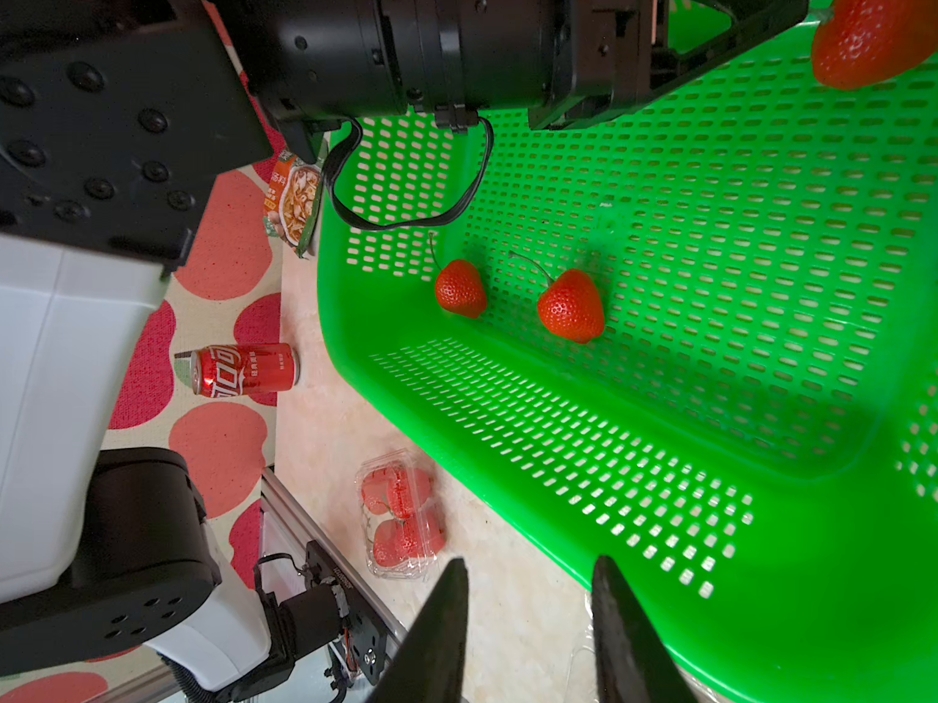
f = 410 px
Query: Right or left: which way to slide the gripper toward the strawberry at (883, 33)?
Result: The strawberry at (883, 33)? right.
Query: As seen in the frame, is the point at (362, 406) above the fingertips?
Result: Yes.
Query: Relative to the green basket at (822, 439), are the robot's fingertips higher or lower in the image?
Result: The robot's fingertips are lower in the image.
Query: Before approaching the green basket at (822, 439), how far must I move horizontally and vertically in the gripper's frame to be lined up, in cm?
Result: It's 13.7 cm to the right and 2.9 cm down.
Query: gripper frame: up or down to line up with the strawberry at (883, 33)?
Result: To aim directly at the strawberry at (883, 33), the end effector must shift, in its own frame, up.
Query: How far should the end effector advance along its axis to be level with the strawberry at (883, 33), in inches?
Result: Around 4.8 in forward.
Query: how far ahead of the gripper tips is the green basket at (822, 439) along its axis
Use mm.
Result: About 91 mm along the axis.
